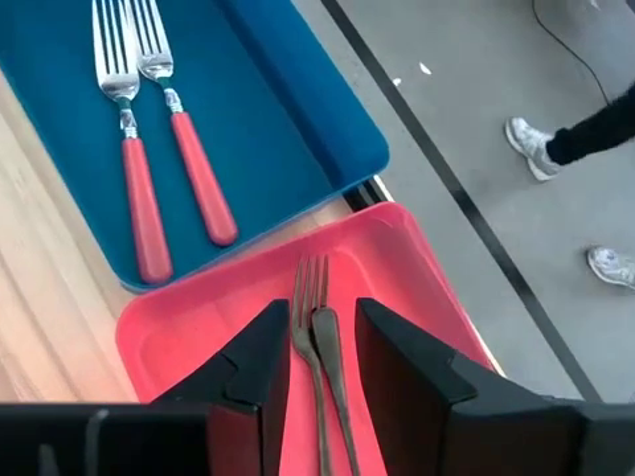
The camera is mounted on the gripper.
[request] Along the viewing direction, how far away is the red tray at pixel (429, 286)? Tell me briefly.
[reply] It's roughly 29.3 centimeters from the lens.
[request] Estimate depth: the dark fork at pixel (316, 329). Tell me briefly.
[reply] 28.7 centimeters or so.
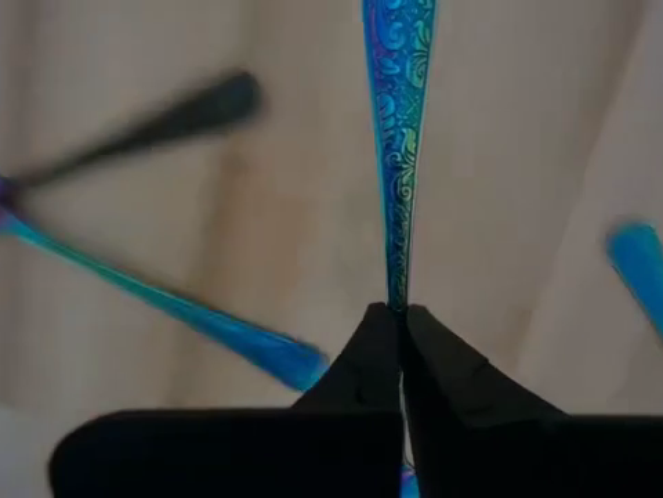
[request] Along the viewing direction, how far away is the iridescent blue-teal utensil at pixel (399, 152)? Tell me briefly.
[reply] It's roughly 9.3 centimeters from the lens.
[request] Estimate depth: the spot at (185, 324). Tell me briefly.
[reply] 19.0 centimeters or so.
